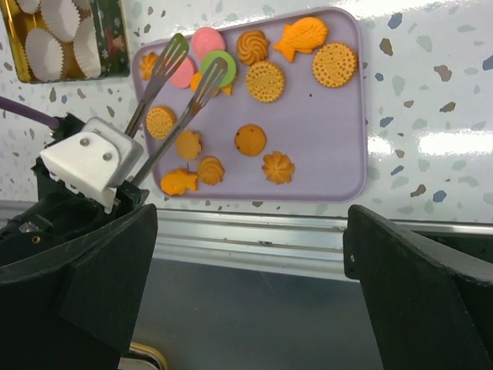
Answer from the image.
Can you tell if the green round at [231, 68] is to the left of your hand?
Yes.
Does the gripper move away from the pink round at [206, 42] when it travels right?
Yes.
